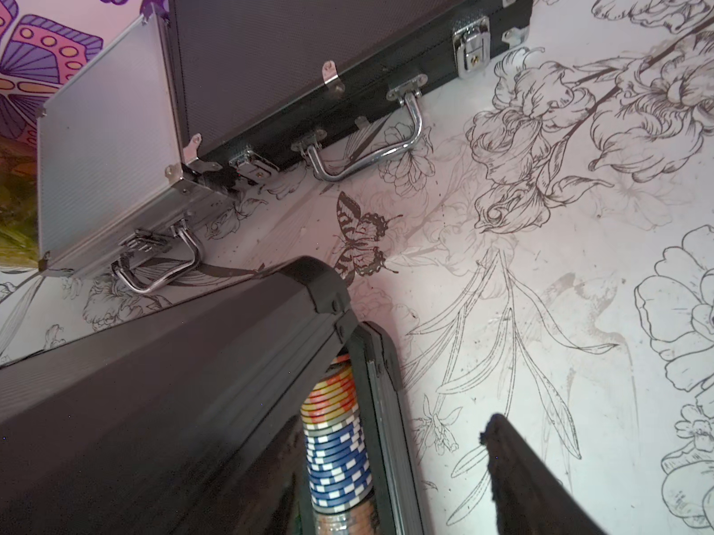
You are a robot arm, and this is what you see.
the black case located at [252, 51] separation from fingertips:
29.6 centimeters
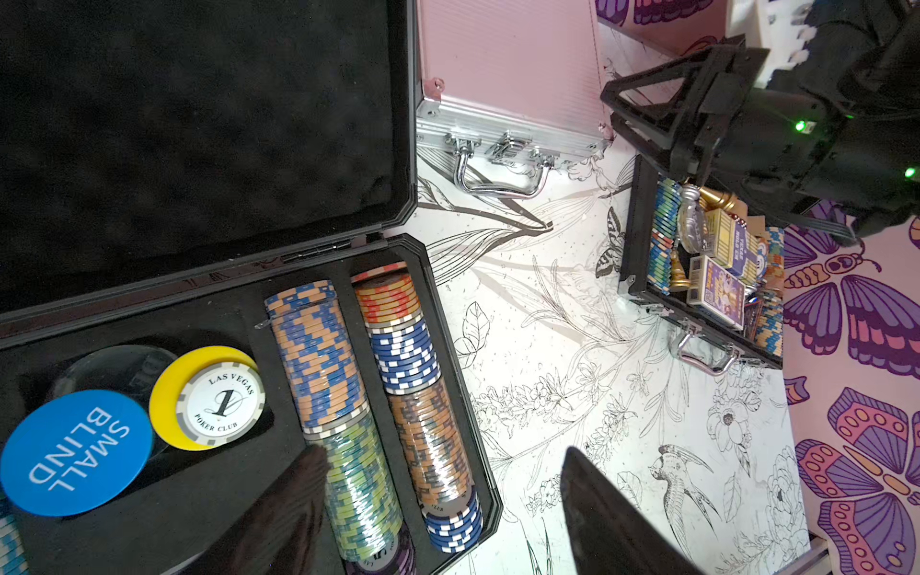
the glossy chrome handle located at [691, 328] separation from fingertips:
42.4 centimeters
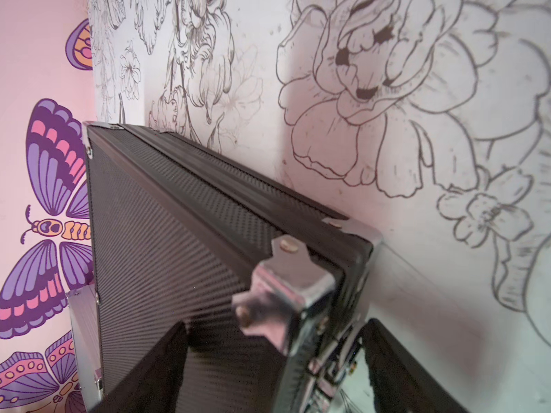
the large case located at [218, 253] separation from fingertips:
4.4 centimeters
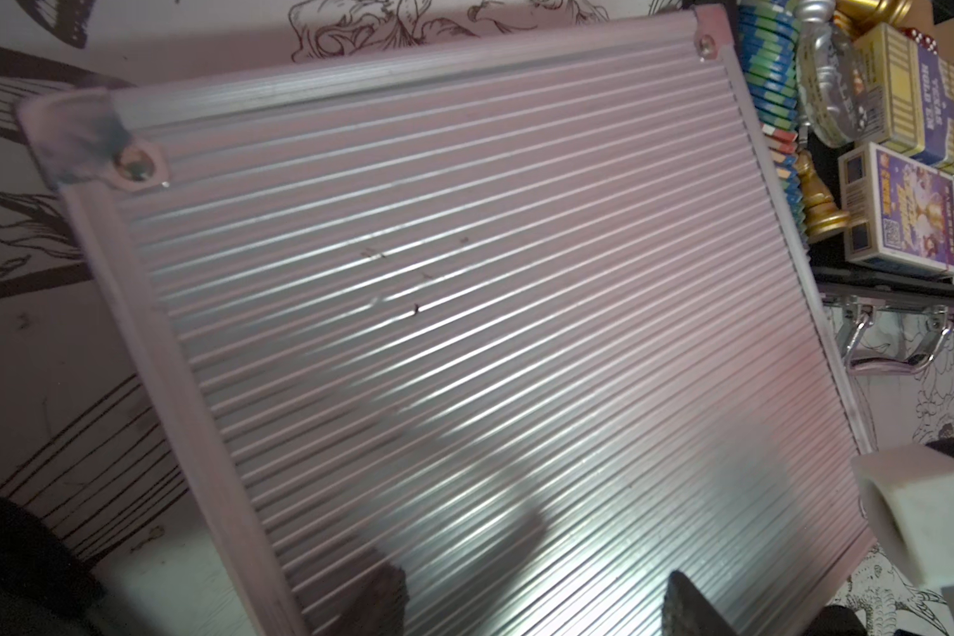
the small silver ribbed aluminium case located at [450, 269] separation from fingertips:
7.6 centimeters
